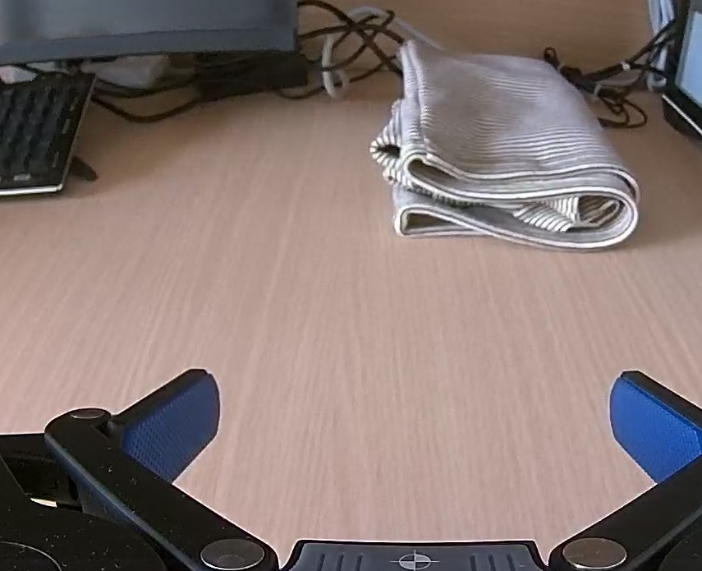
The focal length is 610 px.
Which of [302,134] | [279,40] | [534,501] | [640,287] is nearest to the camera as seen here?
[534,501]

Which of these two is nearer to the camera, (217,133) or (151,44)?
(151,44)

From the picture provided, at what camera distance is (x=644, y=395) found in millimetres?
121

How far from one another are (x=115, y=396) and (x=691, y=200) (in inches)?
16.40

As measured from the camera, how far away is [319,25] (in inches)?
21.83

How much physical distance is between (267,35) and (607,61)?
0.39 m

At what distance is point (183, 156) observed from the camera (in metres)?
0.47

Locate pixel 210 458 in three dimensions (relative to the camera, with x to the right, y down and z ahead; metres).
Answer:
(-0.060, 0.074, 0.250)

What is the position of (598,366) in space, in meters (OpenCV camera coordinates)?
(0.123, 0.042, 0.289)

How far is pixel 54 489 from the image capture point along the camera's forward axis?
91mm

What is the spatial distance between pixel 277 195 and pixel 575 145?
0.666ft

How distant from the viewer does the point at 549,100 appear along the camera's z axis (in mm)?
411

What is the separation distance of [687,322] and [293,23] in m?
0.33

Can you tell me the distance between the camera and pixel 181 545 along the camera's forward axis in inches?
2.63

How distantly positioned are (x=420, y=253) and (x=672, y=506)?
0.30 metres

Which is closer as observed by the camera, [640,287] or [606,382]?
[606,382]

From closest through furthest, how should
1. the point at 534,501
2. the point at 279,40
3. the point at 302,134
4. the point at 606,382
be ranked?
1. the point at 534,501
2. the point at 606,382
3. the point at 279,40
4. the point at 302,134

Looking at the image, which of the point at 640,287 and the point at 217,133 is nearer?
the point at 640,287

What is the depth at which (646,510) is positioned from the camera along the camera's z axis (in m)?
0.07

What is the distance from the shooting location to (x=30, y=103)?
44.3 cm

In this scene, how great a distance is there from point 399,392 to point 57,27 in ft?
1.24

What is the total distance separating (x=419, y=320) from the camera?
321mm

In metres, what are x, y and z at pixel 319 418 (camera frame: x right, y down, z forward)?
(-0.014, 0.059, 0.269)
